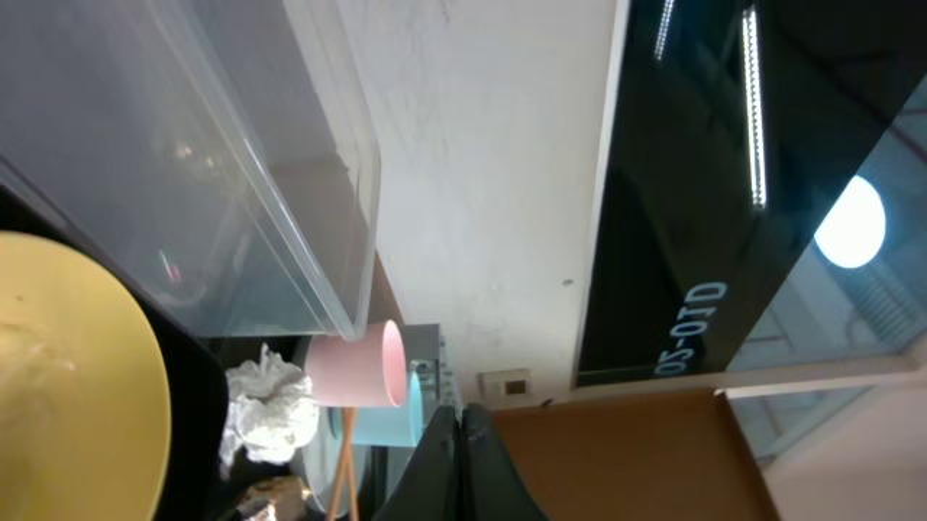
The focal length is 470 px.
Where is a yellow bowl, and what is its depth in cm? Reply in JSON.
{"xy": [84, 398], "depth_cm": 19.0}
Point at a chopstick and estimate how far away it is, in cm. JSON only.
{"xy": [349, 413], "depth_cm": 43.7}
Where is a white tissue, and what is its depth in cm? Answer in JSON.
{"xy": [271, 421], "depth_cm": 29.3}
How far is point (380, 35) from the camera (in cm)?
52.6
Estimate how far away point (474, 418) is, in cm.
8.4
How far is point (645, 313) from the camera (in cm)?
102.7
